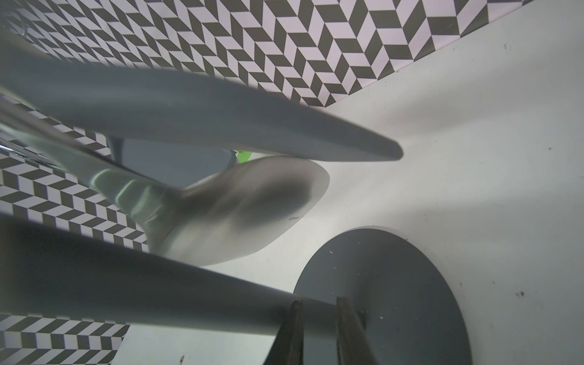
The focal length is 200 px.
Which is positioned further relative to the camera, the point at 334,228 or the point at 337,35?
the point at 337,35

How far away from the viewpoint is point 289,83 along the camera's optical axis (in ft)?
1.149

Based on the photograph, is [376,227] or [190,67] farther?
[190,67]

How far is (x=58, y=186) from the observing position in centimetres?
44.2

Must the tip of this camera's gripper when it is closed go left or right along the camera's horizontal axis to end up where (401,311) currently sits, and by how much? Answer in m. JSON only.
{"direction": "right", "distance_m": 0.061}

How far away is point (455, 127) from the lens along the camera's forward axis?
0.176 meters

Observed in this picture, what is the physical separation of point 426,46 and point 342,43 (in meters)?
0.102

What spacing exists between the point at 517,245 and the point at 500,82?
0.132m

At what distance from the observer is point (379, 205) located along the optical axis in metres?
0.184

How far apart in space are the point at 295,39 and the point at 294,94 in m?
0.089

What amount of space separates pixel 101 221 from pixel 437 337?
2.178ft

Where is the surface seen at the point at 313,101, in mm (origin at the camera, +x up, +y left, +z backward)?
(145, -23, -366)

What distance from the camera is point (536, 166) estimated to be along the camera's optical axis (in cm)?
12.9

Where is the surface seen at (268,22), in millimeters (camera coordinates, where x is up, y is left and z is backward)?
(212, 44, -279)

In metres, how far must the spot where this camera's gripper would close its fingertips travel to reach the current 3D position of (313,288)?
0.095

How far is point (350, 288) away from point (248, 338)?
0.415ft

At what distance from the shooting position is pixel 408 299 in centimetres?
13.5

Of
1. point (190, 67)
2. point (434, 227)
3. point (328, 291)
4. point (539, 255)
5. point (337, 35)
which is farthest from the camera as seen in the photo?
point (190, 67)

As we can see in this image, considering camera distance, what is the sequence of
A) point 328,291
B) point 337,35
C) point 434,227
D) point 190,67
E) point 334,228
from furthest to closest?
point 190,67 → point 337,35 → point 334,228 → point 328,291 → point 434,227

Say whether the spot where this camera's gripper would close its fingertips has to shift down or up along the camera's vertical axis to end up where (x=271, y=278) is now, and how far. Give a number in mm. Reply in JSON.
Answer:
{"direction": "down", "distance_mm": 43}

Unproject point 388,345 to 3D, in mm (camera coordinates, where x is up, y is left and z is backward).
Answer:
(-94, -56, -131)

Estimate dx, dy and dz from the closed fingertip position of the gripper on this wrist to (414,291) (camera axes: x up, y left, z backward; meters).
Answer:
(-0.013, -0.070, -0.041)

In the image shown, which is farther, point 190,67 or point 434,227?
point 190,67

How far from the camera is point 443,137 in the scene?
179mm

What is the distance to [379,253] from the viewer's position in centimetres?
16.1

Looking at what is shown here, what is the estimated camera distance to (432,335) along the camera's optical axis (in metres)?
0.120

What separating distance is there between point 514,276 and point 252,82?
39.9 cm
